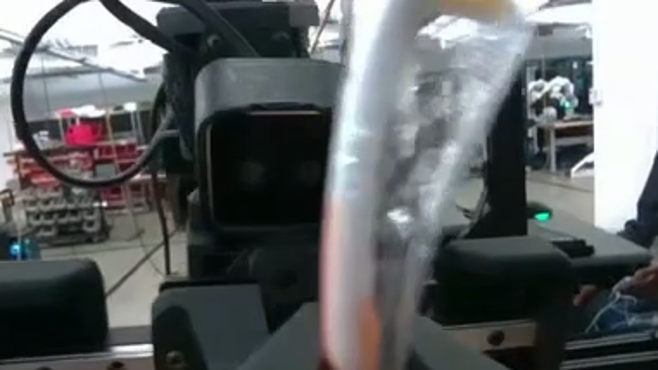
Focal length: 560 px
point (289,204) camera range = 17.6 cm.
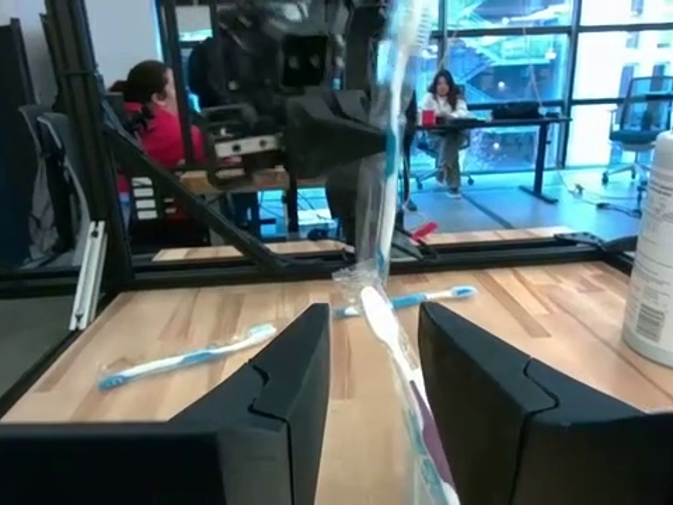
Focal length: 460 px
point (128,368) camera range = 47.1 cm.
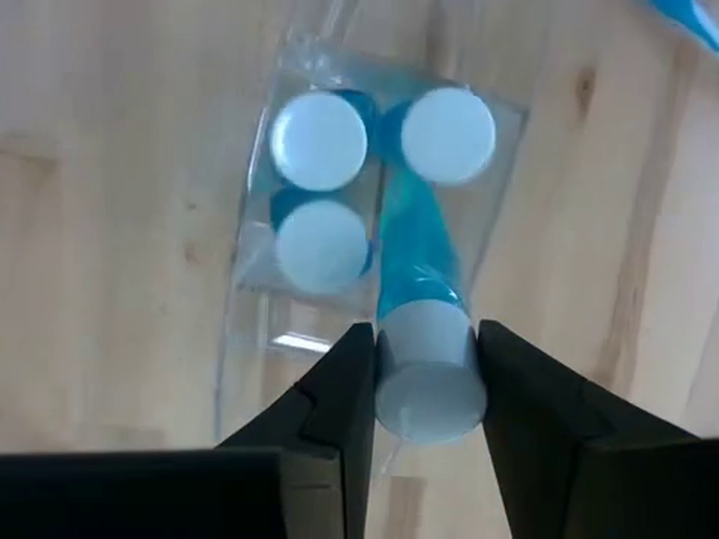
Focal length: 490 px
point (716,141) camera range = 21.1 cm.
